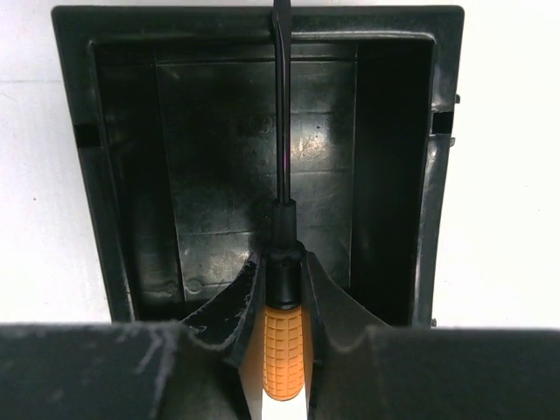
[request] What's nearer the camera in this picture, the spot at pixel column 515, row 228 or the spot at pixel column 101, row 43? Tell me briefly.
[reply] The spot at pixel column 101, row 43 is closer.
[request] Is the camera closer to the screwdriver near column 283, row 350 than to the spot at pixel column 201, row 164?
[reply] yep
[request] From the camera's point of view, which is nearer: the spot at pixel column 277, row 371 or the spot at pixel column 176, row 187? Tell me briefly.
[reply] Should be the spot at pixel column 277, row 371.
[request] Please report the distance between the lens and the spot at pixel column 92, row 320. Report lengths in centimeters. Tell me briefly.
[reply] Around 21.7cm.
